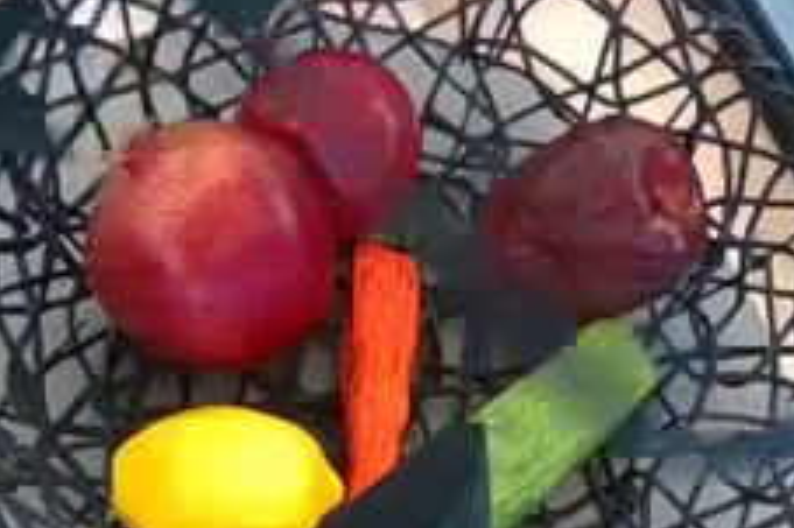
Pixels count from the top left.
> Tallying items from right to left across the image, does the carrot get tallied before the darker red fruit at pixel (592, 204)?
no
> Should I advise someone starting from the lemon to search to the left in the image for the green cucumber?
no
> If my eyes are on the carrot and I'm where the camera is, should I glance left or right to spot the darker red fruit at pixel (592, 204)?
right
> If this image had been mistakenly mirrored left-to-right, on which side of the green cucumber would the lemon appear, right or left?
right
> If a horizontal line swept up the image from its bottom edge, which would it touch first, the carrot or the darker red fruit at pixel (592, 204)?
the carrot
